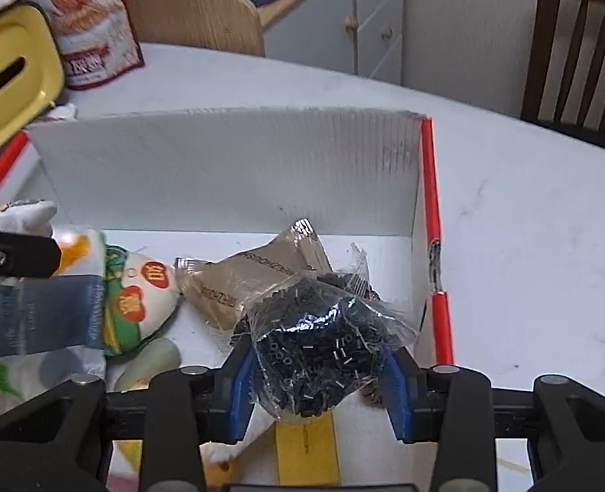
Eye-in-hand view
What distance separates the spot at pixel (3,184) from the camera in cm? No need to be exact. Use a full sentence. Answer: The distance from the camera to the spot at pixel (3,184) comes out to 29 centimeters.
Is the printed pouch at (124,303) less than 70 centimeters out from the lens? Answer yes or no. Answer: yes
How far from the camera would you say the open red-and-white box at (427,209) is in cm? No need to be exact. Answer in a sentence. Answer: The distance from the camera to the open red-and-white box at (427,209) comes out to 24 centimeters.
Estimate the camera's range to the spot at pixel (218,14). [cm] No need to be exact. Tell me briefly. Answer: The spot at pixel (218,14) sits 54 centimeters from the camera.
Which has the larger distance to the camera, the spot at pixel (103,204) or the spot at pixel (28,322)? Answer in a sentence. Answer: Of the spot at pixel (103,204) and the spot at pixel (28,322), the one with the larger depth is the spot at pixel (103,204).
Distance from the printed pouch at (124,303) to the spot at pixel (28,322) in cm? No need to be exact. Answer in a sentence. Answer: The segment joining the spot at pixel (28,322) and the printed pouch at (124,303) has a length of 6 centimeters.
